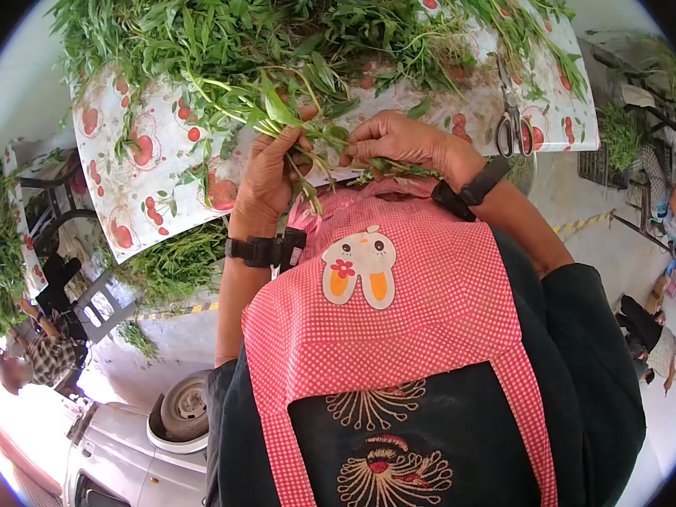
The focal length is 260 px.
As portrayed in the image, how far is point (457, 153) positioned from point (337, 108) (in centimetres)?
20.6

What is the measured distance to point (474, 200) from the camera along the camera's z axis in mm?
272

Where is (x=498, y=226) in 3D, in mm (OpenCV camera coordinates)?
(189, -33, 263)

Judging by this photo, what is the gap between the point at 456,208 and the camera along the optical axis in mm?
307

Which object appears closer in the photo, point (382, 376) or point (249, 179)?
point (382, 376)

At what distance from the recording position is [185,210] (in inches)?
16.98

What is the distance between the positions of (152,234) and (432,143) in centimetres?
54.3

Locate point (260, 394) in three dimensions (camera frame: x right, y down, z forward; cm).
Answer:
(-5.6, 10.1, 16.1)

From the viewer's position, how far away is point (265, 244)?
1.013 feet

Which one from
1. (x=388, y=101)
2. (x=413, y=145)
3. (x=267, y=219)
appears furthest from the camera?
(x=388, y=101)

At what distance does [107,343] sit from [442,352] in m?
2.798

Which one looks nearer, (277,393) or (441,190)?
(277,393)

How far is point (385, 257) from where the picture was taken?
0.722 ft

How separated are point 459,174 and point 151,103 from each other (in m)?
0.531

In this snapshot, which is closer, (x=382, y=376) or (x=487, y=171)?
(x=382, y=376)

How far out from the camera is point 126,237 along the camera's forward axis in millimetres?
450

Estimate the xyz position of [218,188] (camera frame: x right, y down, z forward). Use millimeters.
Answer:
(-209, -115, 413)

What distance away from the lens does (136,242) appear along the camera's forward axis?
461 millimetres

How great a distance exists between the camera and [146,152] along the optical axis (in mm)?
374

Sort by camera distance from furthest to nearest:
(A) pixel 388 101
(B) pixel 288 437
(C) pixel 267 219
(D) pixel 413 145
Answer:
(A) pixel 388 101, (C) pixel 267 219, (D) pixel 413 145, (B) pixel 288 437

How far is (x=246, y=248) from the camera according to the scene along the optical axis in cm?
29.0

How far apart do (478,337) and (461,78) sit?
407 mm

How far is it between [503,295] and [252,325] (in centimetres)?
19.9
